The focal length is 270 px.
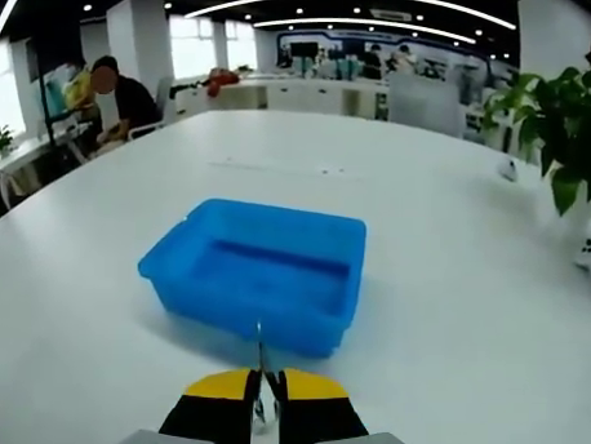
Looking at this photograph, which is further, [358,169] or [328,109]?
[328,109]

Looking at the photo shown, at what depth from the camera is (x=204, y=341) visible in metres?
0.193

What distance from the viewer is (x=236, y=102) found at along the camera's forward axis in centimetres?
305.5

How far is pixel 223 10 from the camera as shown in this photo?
14.832ft

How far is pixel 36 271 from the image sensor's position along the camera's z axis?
0.239 m

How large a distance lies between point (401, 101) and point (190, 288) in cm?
154.7

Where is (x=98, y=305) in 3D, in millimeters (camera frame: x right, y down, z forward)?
(-195, 82, 211)

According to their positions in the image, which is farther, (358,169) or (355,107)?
(355,107)

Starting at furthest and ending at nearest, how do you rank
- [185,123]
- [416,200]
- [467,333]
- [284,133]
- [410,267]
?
[185,123], [284,133], [416,200], [410,267], [467,333]

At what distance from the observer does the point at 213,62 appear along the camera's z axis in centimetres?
508.5

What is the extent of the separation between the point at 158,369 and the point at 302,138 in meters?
0.603

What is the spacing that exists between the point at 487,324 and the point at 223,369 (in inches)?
9.48

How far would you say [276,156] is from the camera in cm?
54.5

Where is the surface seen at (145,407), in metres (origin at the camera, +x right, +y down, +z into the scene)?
(-0.102, 0.131, 0.137)

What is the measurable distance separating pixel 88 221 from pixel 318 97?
2.490 m

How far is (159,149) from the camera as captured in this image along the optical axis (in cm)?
64.6

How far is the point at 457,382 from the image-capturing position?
15.8cm
